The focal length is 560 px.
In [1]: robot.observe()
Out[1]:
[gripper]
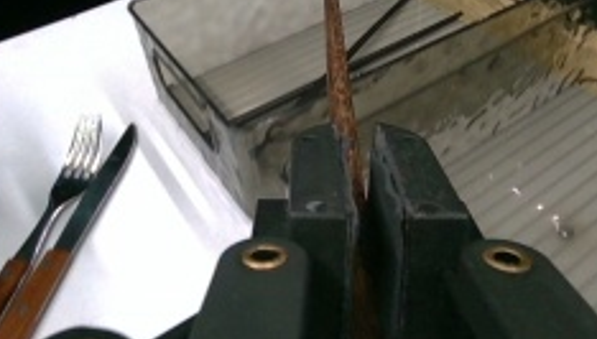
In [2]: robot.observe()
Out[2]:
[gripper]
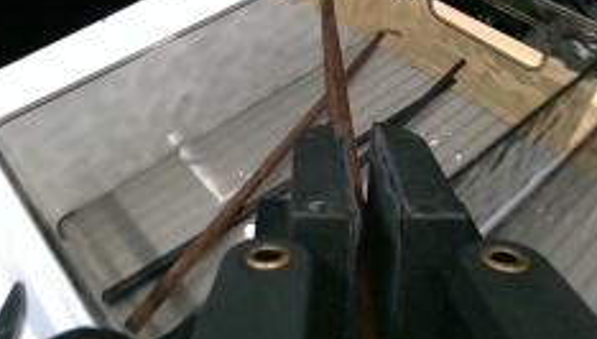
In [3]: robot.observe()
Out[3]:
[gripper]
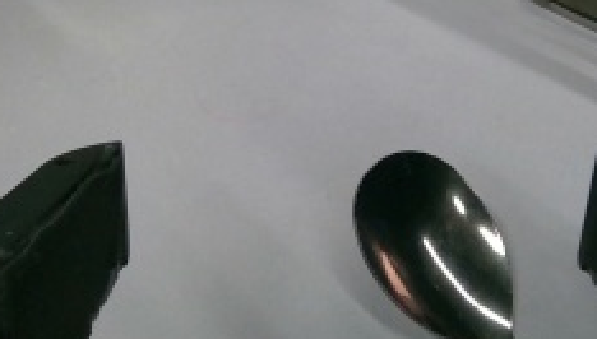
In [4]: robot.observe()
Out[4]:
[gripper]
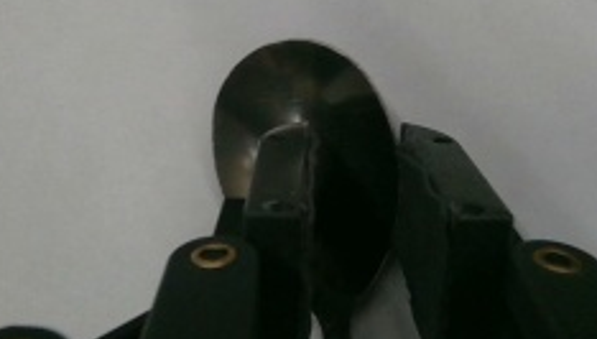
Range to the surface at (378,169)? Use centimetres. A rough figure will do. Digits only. 9
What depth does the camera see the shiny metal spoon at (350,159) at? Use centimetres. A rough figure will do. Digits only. 9
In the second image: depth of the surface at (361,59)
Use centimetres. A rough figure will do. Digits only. 36
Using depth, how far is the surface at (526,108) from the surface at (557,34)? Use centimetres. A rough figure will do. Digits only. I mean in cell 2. 5
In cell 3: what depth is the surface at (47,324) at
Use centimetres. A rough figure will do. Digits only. 7
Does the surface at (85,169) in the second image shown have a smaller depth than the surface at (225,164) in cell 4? no
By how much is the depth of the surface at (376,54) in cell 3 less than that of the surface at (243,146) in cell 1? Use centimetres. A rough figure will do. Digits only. 7
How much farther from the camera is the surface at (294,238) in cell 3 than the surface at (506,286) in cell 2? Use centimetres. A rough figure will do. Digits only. 9
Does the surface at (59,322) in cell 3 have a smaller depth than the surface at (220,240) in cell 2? yes
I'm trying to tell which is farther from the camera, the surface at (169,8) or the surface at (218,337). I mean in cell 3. surface at (169,8)
